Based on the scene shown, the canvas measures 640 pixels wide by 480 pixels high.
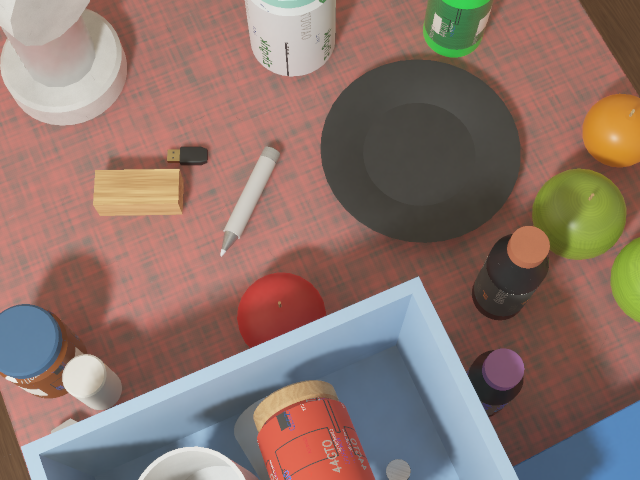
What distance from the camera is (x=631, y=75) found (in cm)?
195.2

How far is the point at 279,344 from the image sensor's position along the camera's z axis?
67.5 cm

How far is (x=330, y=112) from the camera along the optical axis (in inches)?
35.61

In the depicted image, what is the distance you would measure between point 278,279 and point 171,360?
128mm

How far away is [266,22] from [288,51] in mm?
45

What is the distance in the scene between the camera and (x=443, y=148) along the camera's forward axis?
90.5 centimetres

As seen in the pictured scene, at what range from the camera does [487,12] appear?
884 millimetres

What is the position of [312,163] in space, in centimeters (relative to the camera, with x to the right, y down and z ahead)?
(-0.7, -7.2, 90.5)

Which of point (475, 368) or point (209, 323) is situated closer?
point (475, 368)

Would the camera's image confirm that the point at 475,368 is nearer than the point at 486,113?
Yes

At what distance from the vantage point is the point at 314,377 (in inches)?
32.35

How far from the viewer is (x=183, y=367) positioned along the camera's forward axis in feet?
2.764

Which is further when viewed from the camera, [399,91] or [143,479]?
[399,91]

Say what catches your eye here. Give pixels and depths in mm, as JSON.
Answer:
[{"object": "plug", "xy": [188, 156], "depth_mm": 898}, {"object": "jar", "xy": [309, 435], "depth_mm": 671}]

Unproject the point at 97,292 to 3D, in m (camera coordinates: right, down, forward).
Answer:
(-0.200, 0.047, 0.865)

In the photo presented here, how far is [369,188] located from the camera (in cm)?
88.9

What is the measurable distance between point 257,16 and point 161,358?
313 mm

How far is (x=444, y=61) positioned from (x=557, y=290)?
0.250m
